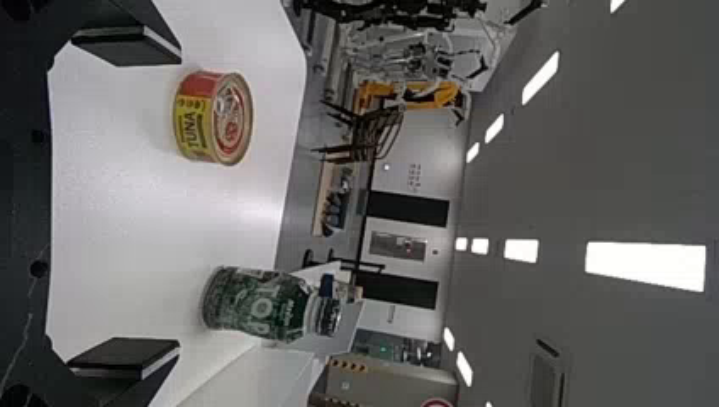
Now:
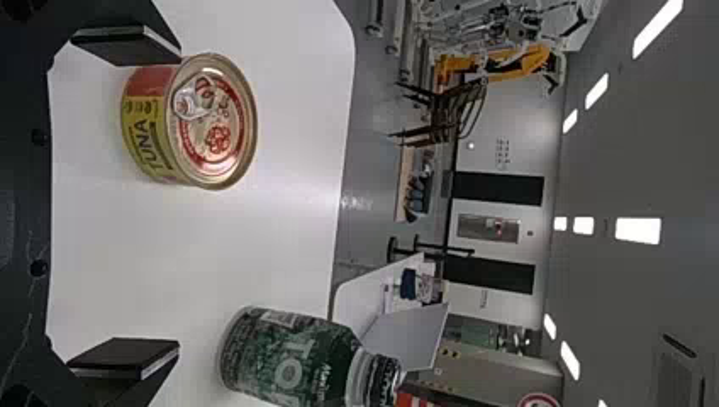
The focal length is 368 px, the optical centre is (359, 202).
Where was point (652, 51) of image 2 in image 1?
[537, 100]
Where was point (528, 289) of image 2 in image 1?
[431, 304]
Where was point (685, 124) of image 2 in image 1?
[558, 163]
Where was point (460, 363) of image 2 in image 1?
[366, 377]
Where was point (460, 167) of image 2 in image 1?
[375, 186]
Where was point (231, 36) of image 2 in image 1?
[231, 57]
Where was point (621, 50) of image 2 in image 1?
[514, 95]
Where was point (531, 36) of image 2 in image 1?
[443, 74]
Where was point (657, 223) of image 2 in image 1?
[535, 244]
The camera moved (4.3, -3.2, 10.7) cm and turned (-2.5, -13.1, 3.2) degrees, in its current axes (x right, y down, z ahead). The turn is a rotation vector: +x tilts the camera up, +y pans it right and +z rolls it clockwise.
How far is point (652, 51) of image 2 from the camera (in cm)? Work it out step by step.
In image 1: (537, 100)
Lens distortion: small
Corrected for the turn = (537, 100) rotated by (2.5, 13.1, -3.2) degrees = (652, 51)
Parallax in x = 652 - 652 = 0 px, too small to triangulate
Depth by eye ≈ 442.4 cm
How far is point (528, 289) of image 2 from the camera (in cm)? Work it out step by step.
In image 1: (431, 304)
Lens distortion: small
Corrected for the turn = (431, 304) rotated by (2.5, 13.1, -3.2) degrees = (528, 287)
Parallax in y = 287 - 289 = -2 px, too small to triangulate
Depth by eye ≈ 818.0 cm
